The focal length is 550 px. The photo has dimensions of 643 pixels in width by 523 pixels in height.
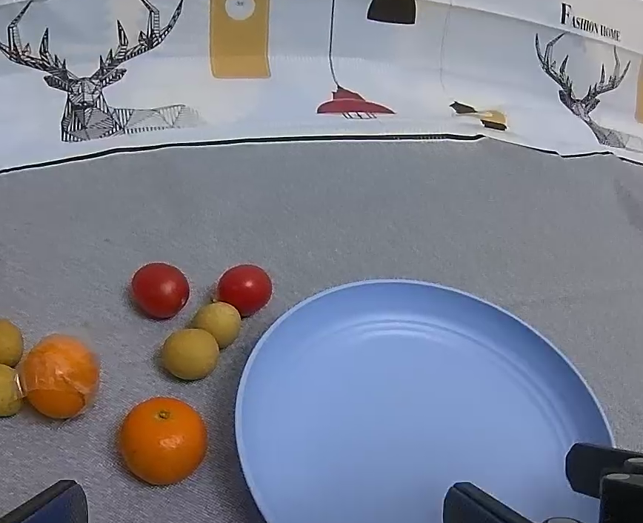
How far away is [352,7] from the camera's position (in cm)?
56.6

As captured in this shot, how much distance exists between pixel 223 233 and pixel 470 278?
175mm

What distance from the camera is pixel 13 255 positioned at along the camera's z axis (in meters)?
0.321

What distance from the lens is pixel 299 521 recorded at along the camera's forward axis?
0.718ft

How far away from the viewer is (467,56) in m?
0.633

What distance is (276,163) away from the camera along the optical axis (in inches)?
17.63

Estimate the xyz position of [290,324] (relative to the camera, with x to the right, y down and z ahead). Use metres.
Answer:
(-0.016, 0.032, 0.285)

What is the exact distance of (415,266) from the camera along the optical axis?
382 mm

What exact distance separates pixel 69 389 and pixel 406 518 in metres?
0.168

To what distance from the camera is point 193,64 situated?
0.537 metres

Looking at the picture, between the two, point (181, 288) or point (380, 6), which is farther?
point (380, 6)

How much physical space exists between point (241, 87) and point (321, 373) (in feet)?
1.158

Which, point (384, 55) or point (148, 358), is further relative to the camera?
point (384, 55)

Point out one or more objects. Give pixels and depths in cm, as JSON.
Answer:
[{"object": "empty blue plate", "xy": [395, 392], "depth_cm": 29.1}, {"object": "white printed cloth", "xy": [240, 52], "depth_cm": 55.2}]

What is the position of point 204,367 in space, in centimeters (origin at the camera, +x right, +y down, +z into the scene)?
(-5.9, 5.3, 27.1)

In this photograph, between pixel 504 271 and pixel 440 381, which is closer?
pixel 440 381

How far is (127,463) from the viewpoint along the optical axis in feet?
0.721

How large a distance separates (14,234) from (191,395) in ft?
0.592
